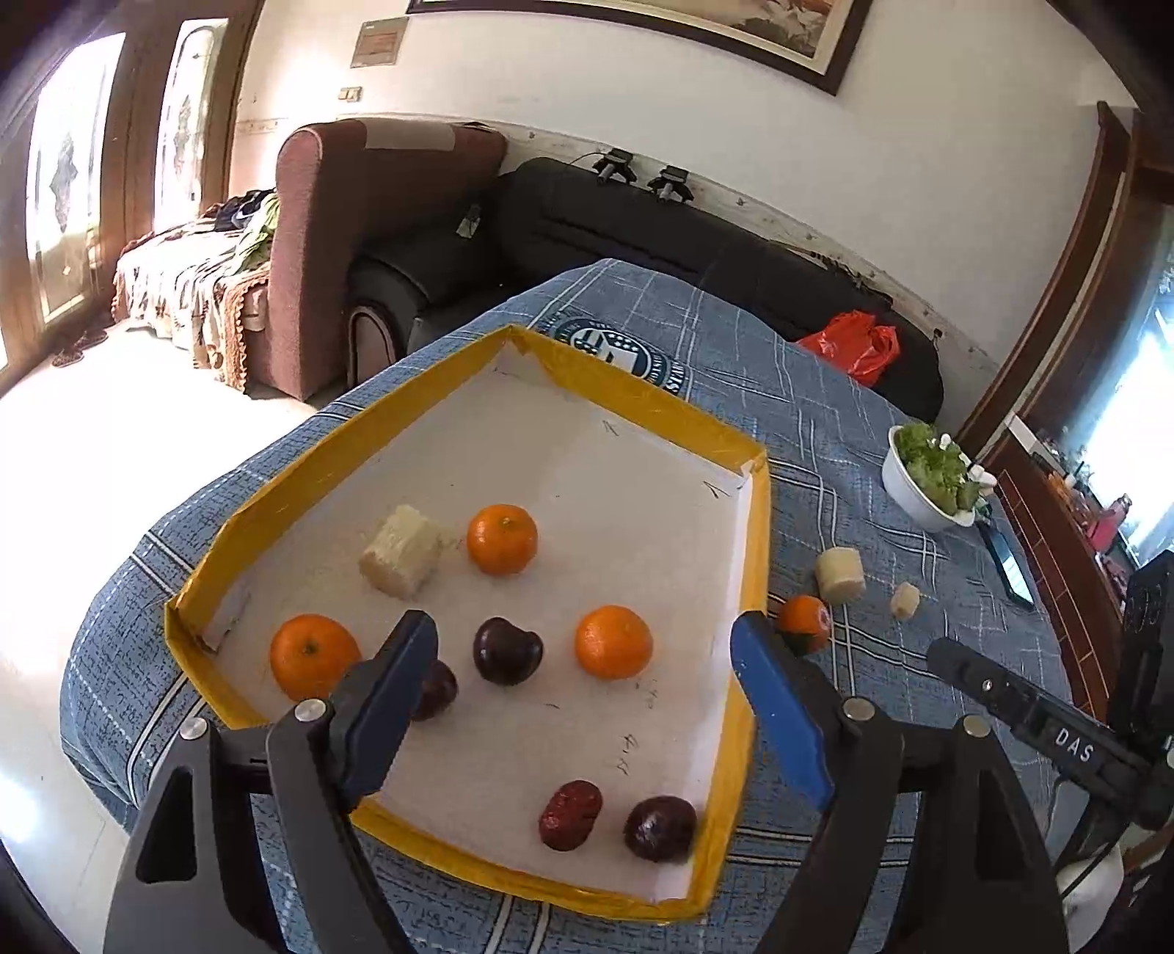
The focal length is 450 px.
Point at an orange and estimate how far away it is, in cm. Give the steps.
Location: (613, 641)
Endpoints: (614, 605), (614, 679)
Span in the image = 679 − 605 = 74 px
True span ≈ 3.3 cm
Distance = focal length × true span / span in the image = 450 × 3.3 / 74 = 20.1 cm
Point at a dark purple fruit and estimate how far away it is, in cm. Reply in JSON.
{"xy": [507, 654], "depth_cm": 17.2}
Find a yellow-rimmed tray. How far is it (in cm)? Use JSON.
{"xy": [646, 498], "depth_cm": 30.3}
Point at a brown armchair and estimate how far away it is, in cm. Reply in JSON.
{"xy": [352, 180], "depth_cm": 88.0}
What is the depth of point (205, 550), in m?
0.159
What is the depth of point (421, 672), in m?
0.096
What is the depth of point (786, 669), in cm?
8.2
